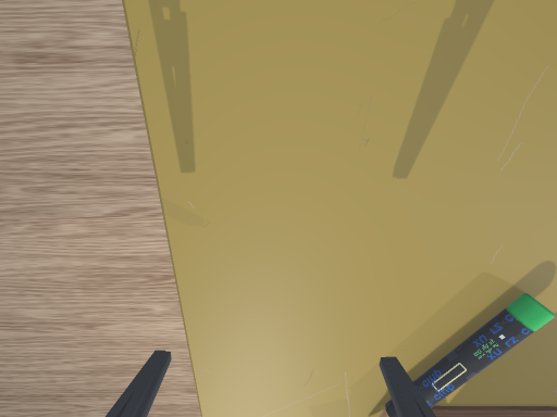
### Need depth of the marker at <480, 350> from the camera. Measure in mm.
About 149 mm.

### How far apart, point to point, are the surface at <225, 110> and the marker at <480, 350> (mm)?
roughly 183 mm

### How far into the scene is the surface at <156, 215>, counting from the camera (mm)?
Somewhere near 853 mm.

